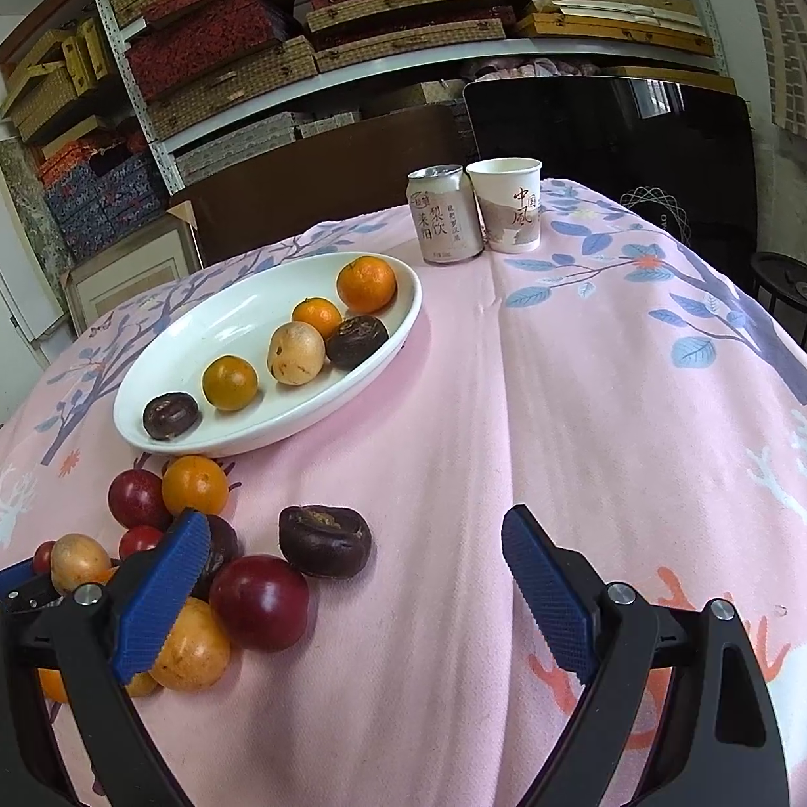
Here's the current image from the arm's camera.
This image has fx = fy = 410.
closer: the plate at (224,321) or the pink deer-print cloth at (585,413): The pink deer-print cloth
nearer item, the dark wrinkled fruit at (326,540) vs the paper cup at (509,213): The dark wrinkled fruit
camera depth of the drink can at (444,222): 13 in
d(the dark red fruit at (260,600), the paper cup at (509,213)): 14 in
